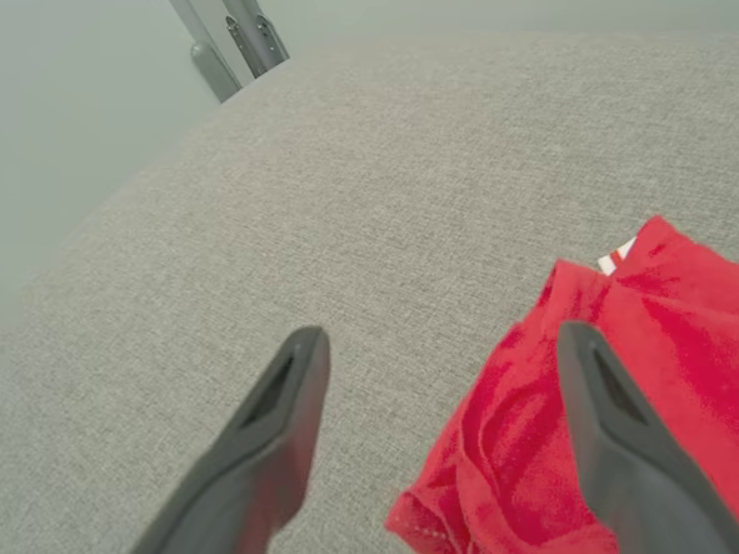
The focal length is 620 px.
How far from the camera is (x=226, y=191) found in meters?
0.404

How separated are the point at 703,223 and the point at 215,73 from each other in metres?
1.055

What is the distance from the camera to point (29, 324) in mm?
405

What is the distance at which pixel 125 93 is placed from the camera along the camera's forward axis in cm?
104.2

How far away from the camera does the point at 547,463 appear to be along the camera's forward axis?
162 millimetres

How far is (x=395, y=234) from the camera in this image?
0.978 feet

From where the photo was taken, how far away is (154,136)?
1.088 meters

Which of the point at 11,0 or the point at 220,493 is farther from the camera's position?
the point at 11,0

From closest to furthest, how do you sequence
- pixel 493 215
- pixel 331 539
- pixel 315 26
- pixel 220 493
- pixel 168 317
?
pixel 220 493 → pixel 331 539 → pixel 493 215 → pixel 168 317 → pixel 315 26

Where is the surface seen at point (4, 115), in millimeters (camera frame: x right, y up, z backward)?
(-527, 233, -929)

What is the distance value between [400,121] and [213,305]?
15.7 centimetres

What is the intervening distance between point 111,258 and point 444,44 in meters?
0.277

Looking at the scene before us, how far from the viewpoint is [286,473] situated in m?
0.085

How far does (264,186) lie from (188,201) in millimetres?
67

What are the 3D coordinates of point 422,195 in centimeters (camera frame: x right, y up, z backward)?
(2.7, 4.1, -31.1)

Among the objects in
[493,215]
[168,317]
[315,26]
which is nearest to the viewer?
[493,215]

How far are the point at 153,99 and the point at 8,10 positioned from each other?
9.37 inches

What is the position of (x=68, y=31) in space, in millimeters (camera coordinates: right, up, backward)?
(-454, 371, -967)

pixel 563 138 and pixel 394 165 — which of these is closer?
pixel 563 138

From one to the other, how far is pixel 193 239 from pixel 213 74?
2.777 ft

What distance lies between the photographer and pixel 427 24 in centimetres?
87.6

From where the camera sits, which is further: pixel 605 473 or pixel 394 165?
pixel 394 165

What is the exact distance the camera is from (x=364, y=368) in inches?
9.78
